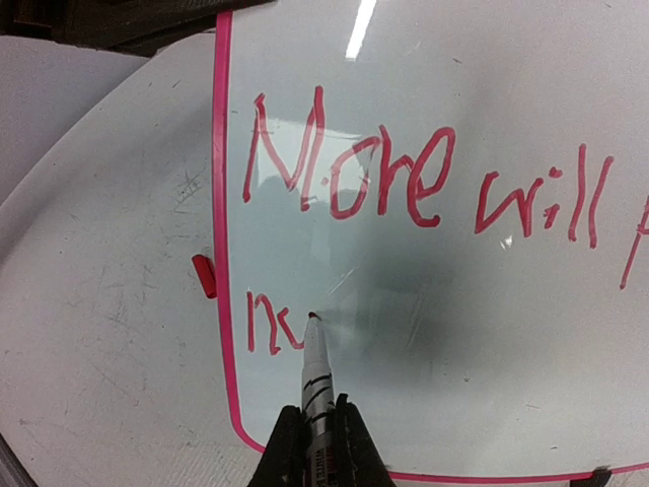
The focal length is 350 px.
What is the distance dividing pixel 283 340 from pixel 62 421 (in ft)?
0.816

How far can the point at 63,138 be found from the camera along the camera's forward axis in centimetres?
46.7

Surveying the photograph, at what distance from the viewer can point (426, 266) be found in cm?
12.6

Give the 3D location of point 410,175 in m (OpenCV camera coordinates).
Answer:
(0.032, -0.024, 0.117)

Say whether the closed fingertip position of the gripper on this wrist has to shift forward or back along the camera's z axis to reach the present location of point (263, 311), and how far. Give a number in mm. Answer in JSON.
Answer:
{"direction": "forward", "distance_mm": 54}

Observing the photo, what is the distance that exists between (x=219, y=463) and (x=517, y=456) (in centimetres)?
19.3

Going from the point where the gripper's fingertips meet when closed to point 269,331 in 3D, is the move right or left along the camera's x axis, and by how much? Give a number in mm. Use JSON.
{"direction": "left", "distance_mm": 23}

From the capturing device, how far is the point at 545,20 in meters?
0.086

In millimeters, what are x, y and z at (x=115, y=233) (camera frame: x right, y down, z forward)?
(-215, -11, 331)

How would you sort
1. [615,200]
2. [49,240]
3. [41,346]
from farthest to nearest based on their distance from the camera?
[49,240] > [41,346] > [615,200]

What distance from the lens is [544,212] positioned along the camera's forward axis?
0.357 ft

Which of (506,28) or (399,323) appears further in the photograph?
(399,323)

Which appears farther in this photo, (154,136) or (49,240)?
(154,136)

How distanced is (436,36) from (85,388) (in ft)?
1.120

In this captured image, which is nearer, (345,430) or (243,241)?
(345,430)

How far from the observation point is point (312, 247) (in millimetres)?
133

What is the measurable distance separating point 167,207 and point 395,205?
0.289 m

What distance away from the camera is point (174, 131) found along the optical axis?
0.417 meters

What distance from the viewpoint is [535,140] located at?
10.2 cm

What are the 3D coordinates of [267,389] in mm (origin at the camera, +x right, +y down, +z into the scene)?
(-25, 73, 164)

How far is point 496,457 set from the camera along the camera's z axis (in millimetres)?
151

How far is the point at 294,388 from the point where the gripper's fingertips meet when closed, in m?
0.069

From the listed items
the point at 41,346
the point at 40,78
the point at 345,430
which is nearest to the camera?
the point at 345,430

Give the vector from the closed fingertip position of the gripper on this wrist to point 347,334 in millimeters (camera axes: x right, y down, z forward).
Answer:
(11, -13, 49)

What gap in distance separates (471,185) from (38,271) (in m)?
0.433

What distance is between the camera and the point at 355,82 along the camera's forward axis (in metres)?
0.110

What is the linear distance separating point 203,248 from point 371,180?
22.7 cm
